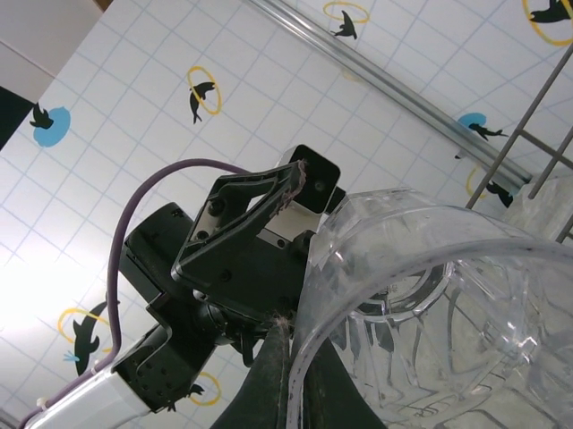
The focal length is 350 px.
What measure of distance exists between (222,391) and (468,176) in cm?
70.1

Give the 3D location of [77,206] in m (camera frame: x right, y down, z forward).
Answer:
(-0.455, -0.019, 0.744)

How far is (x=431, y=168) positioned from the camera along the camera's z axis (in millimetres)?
763

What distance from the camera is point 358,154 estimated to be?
2.495 ft

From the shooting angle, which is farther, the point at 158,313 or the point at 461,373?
the point at 158,313

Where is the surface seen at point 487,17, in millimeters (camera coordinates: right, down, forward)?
(274, -274, 480)

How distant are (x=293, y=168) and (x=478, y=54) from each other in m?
0.543

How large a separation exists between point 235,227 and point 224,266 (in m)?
0.023

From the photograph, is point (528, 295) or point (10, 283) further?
point (10, 283)

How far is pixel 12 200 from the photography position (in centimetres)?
74.1

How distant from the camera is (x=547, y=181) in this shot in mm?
639

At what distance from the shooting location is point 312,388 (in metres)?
0.064

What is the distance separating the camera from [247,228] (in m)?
0.161

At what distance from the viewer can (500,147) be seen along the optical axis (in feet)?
2.374

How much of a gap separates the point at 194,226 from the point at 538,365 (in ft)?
0.533

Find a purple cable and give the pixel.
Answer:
[192,162]

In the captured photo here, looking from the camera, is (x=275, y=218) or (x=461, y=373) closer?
(x=461, y=373)

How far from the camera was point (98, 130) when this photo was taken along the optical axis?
74.9cm
